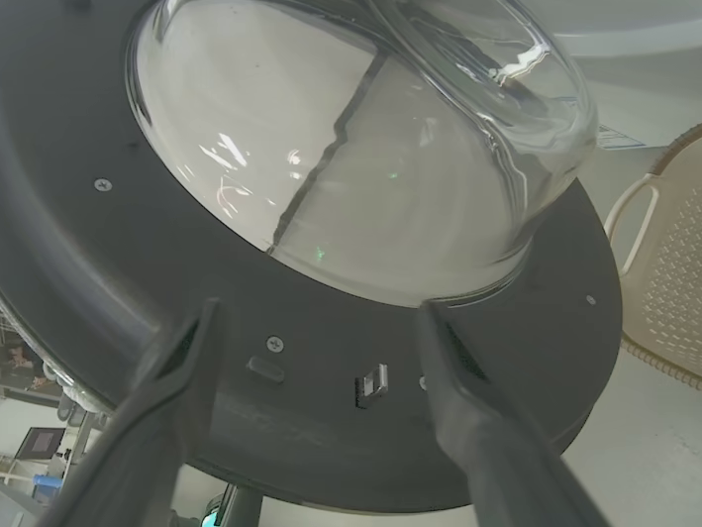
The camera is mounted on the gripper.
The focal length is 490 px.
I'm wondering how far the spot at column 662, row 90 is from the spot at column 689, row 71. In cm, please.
4.4 cm
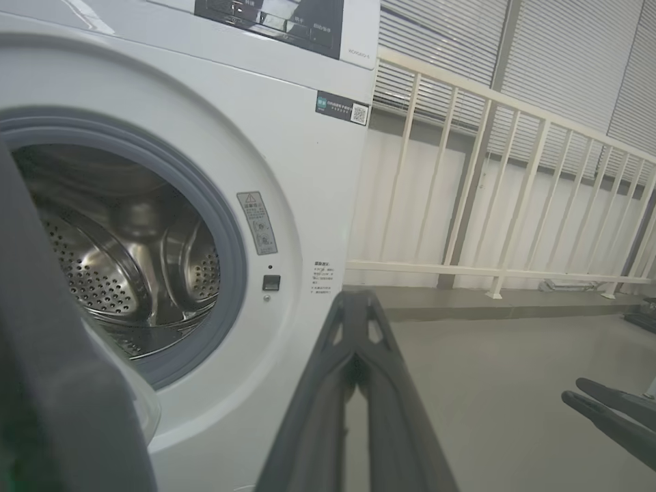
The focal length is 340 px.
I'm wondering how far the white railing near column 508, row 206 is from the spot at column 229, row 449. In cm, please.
170.6 cm
